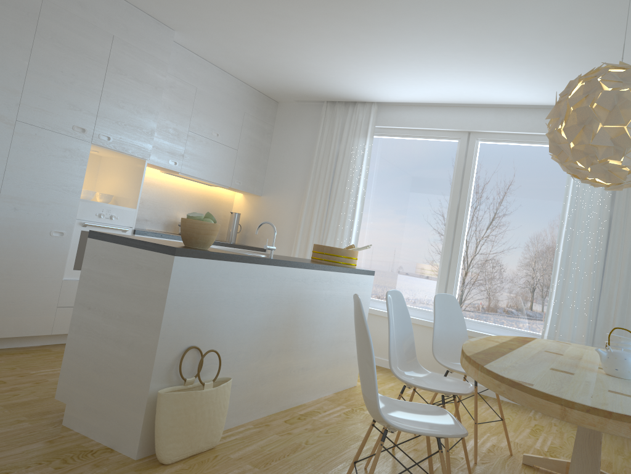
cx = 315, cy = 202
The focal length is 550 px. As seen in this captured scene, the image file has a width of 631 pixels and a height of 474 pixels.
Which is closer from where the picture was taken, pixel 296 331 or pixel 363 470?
pixel 363 470

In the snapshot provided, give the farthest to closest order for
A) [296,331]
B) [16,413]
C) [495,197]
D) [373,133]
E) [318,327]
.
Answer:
[373,133] → [495,197] → [318,327] → [296,331] → [16,413]

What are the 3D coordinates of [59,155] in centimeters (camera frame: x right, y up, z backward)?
(-184, 34, -392)

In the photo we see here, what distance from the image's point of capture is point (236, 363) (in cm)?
299

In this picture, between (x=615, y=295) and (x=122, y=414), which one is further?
(x=615, y=295)

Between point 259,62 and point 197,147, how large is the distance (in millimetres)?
1046

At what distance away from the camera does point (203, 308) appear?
2700 millimetres

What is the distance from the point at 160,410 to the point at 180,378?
0.80ft

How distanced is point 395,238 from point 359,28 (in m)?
2.42

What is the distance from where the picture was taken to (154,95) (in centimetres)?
463

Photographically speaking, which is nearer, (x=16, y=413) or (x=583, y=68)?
(x=16, y=413)

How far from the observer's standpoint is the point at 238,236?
21.5ft

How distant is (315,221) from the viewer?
600 cm

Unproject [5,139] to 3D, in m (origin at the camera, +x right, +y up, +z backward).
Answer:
(-2.03, 0.41, -3.56)

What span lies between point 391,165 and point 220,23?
240cm

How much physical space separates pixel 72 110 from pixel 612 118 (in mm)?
3468

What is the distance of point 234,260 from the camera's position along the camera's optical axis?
9.43 feet

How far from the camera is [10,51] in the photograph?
139 inches

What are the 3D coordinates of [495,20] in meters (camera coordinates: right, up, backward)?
(1.17, 1.18, -3.55)

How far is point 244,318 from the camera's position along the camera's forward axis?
119 inches

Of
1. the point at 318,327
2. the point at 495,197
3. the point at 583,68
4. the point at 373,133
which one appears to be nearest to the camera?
the point at 318,327

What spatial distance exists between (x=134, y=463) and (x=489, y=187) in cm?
408

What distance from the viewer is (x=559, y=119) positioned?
2699 millimetres
